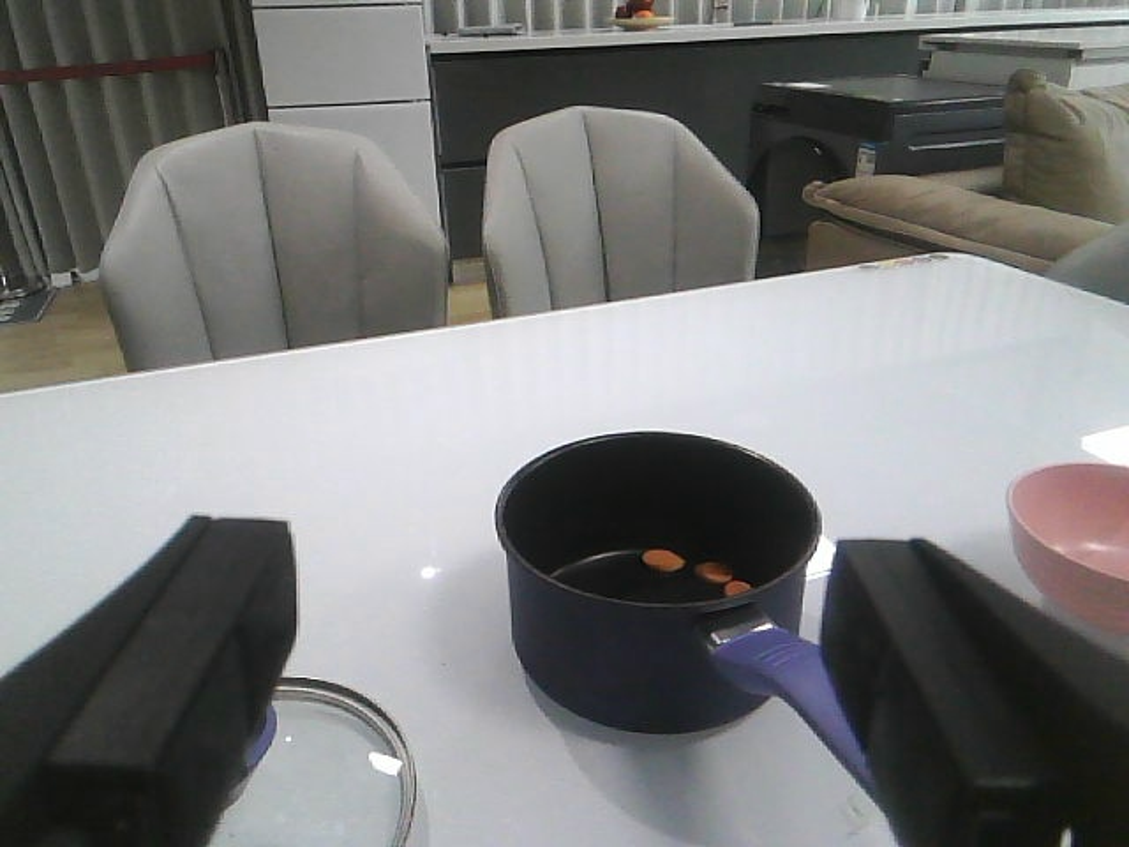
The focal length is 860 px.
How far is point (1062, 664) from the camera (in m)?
0.074
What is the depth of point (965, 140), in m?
2.029
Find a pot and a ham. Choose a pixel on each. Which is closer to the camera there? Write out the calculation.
Pot: pixel (600, 644), depth ~ 40.3 cm
Ham: pixel (715, 572), depth ~ 52.3 cm
Comparison: 40.3 < 52.3
Closer to the camera: pot
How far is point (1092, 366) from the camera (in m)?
0.821
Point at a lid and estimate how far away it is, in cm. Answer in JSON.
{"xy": [327, 777], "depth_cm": 41.0}
